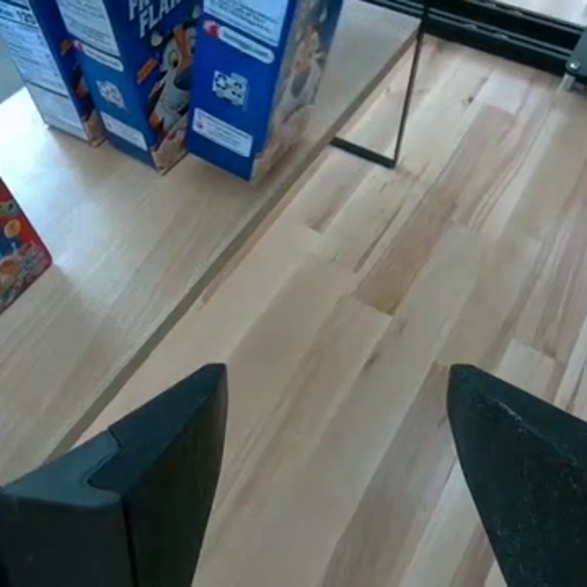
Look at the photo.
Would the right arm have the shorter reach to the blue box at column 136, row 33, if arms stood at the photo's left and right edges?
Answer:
no
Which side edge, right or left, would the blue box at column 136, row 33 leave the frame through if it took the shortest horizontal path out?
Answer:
left
